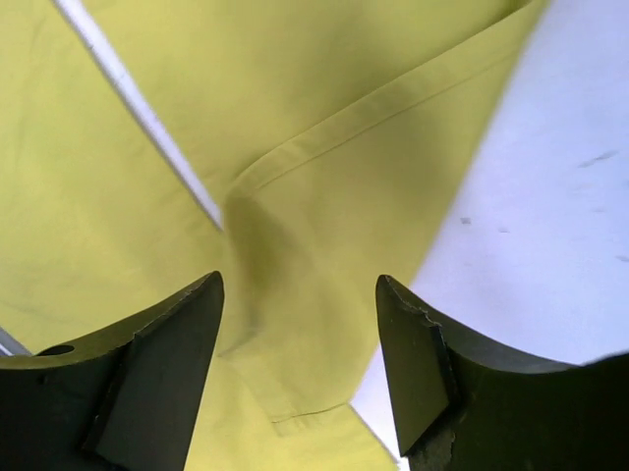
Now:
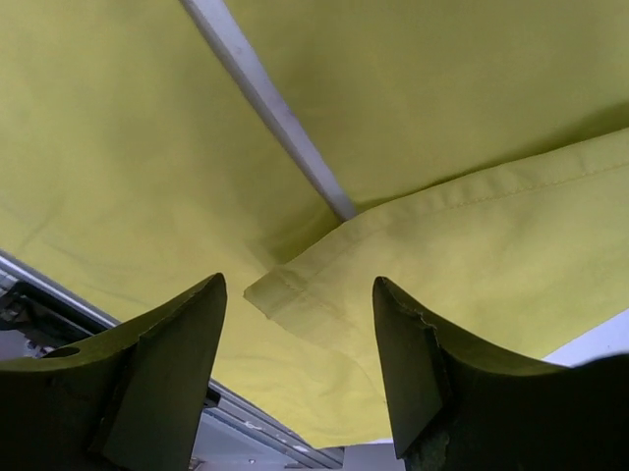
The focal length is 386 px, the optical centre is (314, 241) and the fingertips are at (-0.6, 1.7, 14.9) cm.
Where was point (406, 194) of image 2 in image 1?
[260, 156]
